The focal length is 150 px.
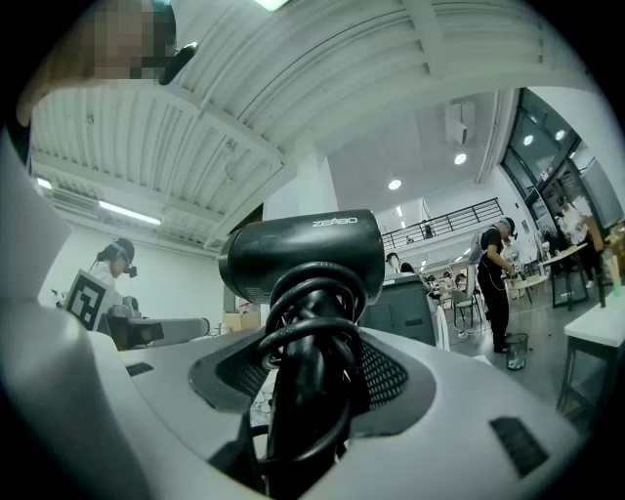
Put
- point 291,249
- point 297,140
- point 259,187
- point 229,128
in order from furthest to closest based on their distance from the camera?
point 259,187, point 297,140, point 229,128, point 291,249

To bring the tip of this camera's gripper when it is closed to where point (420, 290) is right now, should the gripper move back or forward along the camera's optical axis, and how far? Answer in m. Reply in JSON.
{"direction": "forward", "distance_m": 0.751}

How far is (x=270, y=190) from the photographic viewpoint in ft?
5.889

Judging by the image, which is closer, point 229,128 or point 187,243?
point 229,128

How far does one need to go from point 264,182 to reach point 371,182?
4.530 m

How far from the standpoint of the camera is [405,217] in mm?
5721

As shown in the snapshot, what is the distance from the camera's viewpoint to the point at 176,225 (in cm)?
239.2

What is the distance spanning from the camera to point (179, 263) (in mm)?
2699

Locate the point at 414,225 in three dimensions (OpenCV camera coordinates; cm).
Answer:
(430.1, -122.7, 550.6)

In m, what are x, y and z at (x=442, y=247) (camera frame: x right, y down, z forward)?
(4.848, -0.240, 4.486)

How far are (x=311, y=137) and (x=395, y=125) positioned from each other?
3.558 m

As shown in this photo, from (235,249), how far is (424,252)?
6643mm

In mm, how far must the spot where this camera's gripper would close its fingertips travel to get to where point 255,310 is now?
2034

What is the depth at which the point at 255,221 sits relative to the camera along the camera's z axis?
8.028 feet

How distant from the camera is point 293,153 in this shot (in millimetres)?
1436

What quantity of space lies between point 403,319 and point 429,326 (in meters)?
0.186

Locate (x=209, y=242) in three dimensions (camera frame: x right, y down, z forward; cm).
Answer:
(-222.2, -24.2, 278.1)

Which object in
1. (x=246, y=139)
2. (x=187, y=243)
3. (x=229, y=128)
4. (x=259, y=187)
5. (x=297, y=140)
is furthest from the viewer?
(x=187, y=243)

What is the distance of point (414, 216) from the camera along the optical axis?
5.546 m

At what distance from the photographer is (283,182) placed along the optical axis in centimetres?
168.6

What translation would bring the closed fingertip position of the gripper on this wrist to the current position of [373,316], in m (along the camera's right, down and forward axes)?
(0.440, 0.401, 0.868)

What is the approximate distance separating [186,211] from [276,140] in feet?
5.974

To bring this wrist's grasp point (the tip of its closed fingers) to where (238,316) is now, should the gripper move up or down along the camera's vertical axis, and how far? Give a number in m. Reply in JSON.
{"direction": "down", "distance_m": 0.595}

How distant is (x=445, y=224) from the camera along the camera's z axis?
4681 millimetres

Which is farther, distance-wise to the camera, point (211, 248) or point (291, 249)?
point (211, 248)

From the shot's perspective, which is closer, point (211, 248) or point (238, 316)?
point (238, 316)

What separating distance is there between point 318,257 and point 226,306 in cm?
266.8
